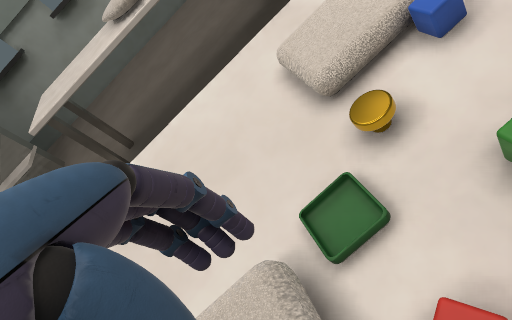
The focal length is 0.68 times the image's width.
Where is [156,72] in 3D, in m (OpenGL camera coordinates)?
(-1.126, 0.990, -4.000)

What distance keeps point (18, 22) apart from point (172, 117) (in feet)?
9.571

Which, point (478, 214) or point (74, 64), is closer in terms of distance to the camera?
point (478, 214)

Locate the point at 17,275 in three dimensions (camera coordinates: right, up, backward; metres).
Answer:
(-0.046, -0.022, -0.069)

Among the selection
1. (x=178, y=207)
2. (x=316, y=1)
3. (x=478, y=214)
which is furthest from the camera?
(x=316, y=1)

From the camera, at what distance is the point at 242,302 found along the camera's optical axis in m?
0.389

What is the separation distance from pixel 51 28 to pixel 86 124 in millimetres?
1289

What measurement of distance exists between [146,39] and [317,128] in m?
4.931

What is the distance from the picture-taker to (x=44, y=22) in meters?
4.485

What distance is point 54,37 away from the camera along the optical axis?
460.8 centimetres

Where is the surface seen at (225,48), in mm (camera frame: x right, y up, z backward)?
(-272, 993, -3147)

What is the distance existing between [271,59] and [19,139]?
4.209m

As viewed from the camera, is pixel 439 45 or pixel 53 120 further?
pixel 53 120

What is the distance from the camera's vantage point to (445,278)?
0.342m

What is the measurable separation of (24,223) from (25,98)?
578.3cm

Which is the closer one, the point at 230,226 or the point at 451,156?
the point at 230,226

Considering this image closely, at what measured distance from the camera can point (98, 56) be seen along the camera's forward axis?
2296 mm

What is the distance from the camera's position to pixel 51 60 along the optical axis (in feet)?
15.534

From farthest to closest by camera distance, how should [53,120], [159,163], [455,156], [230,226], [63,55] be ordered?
[63,55], [53,120], [159,163], [455,156], [230,226]

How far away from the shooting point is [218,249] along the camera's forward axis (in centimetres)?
21.8

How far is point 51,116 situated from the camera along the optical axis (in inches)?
94.06

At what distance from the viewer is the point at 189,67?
3.446 meters
